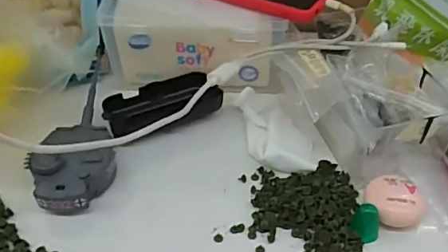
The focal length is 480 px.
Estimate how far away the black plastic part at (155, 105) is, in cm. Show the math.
Edges: (103, 119), (220, 89)
True span ~ 11.7 cm
Apparent span = sqrt((220 - 103)**2 + (119 - 89)**2) = 121 px
Distance = focal length * true span / apparent span = 480 * 11.7 / 121 = 46.4 cm
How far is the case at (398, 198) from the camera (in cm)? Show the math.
Edges: (364, 201), (424, 201)
True span ~ 4.9 cm
Apparent span = 424 - 364 = 60 px
Distance = focal length * true span / apparent span = 480 * 4.9 / 60 = 39.2 cm
